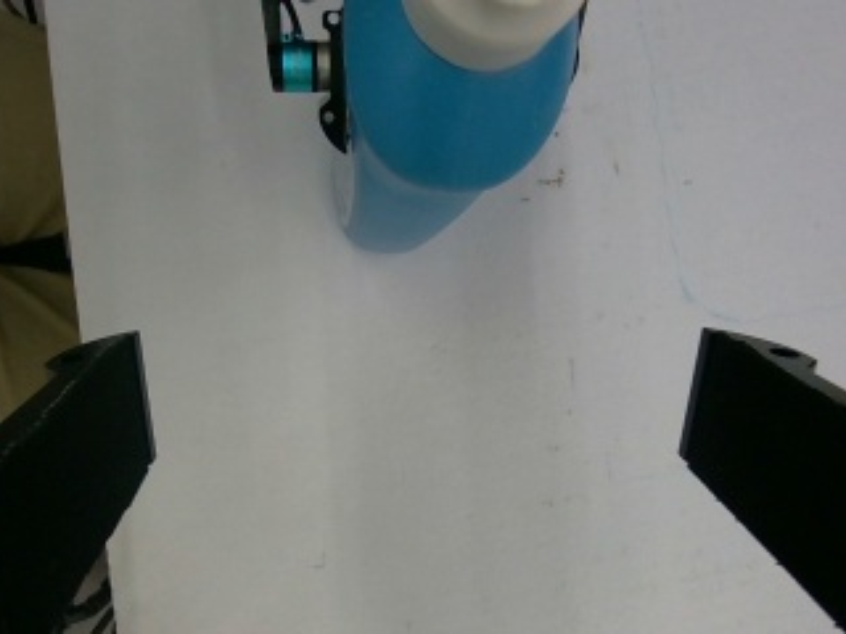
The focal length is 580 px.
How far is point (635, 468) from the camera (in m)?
0.289
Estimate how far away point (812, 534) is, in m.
0.072
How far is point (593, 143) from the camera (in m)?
0.294
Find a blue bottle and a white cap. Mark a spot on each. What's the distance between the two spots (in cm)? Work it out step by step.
Blue bottle: at (453, 101), depth: about 11.9 cm
White cap: at (485, 33), depth: about 9.8 cm
Offset in the image plane: about 0.4 cm
Depth offset = 11.9 - 9.8 = 2.1 cm
Straight-line distance = sqrt(offset in the image plane^2 + depth offset^2) = sqrt(0.4^2 + 2.1^2) = 2.1 cm
